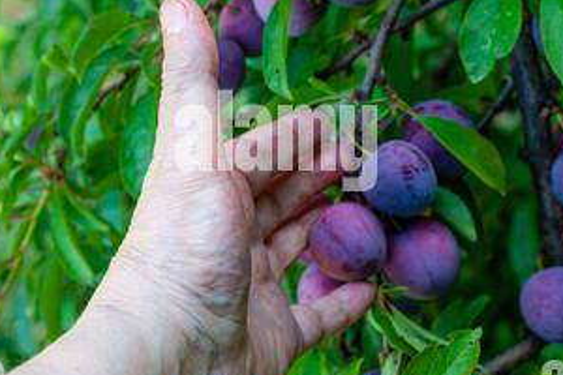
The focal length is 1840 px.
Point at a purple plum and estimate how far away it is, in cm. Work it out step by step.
Location: (430, 141)
Edges: (432, 100), (445, 179)
Size in the image = √((445 - 432)² + (179 - 100)²) = 80 px
Physical size ≈ 3.2 cm
Depth = focal length × physical size / size in the image = 1840 × 3.2 / 80 = 73.6 cm
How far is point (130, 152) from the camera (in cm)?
77.3
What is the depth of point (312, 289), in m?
0.75
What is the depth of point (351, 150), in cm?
73.2
